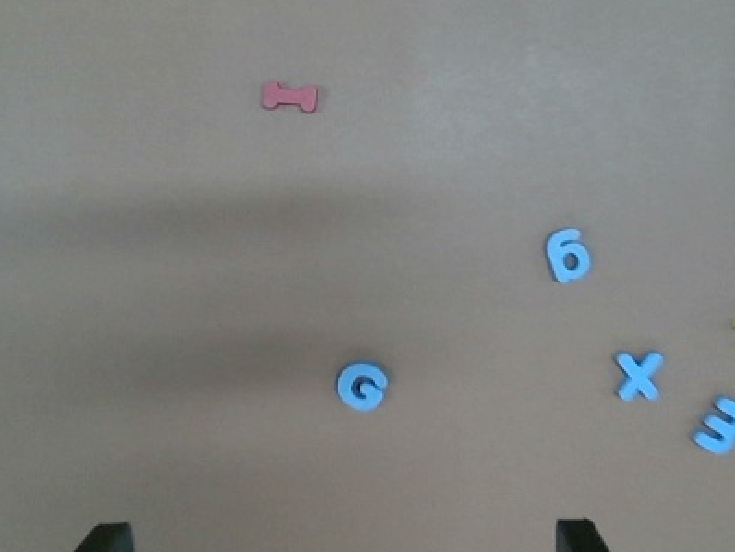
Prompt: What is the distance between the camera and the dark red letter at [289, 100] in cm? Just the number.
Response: 44.8

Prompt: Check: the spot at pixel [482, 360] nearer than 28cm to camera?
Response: no

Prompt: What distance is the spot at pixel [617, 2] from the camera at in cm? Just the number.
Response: 43.5

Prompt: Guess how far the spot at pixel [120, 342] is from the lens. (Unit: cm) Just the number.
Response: 48.0

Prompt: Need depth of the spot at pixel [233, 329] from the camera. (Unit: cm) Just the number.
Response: 47.6

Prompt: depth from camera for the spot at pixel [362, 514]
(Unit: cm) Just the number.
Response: 49.4

